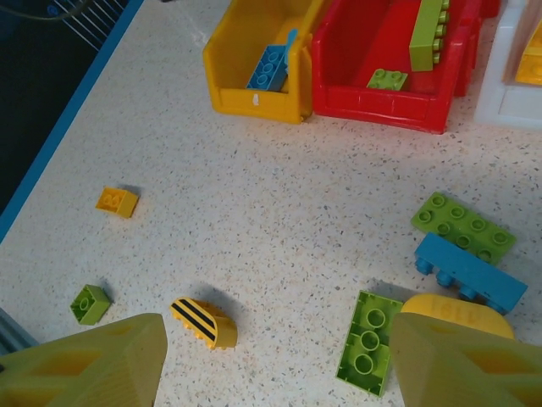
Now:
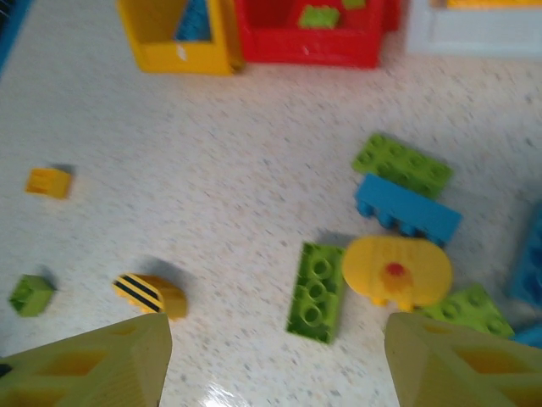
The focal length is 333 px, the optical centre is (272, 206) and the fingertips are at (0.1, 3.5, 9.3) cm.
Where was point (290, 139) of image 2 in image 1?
[351, 188]
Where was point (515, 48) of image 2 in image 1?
out of view
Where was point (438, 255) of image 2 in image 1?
[499, 322]
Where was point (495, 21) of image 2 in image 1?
out of view
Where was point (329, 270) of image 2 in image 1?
[384, 322]
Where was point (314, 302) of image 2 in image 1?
[366, 351]
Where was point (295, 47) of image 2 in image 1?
[365, 104]
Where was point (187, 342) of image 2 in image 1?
[234, 372]
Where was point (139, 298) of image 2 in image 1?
[194, 322]
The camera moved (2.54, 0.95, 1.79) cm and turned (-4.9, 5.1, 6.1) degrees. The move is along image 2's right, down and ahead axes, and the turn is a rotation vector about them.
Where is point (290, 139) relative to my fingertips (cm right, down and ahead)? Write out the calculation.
Same point in image 1: (351, 188)
Lens distortion: small
Without the rotation = (351, 188) rotated by (4.9, -5.1, -6.1) degrees = (317, 153)
Parallax in x = 317 - 290 = 27 px
Pixels from centre = 317 - 272 = 45 px
Depth = (focal length * move right - pixels from centre * move ahead) / parallax = (333 * 2.54 - 45 * 1.79) / 27 = (845.82 - 80.55) / 27 = 765.27 / 27 = 28.3 cm
Right of the camera = (x - centre x) * depth / focal length = (290 - 272) * 28.3 / 333 = 1.5 cm
Down from the camera = (y - centre y) * depth / focal length = (139 - 206) * 28.3 / 333 = -5.7 cm
Offset = (right, down, depth) - fingertips = (1.5, -5.7, 28.3) - (0.1, 3.5, 9.3) = (1.4, -9.2, 19.0) cm
If I closed now, would that point be between the fingertips? no
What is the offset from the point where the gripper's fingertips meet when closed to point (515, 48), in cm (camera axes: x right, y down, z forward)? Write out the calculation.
Same point in image 1: out of view, so can't triangulate
Estimated depth: about 20.4 cm
Right of the camera: about 15.1 cm
Down from the camera: about -9.8 cm
Offset = (right, down, depth) - fingertips = (15.1, -9.8, 20.4) - (0.1, 3.5, 9.3) = (15.0, -13.3, 11.1) cm
If I closed now, would that point be between the fingertips? no
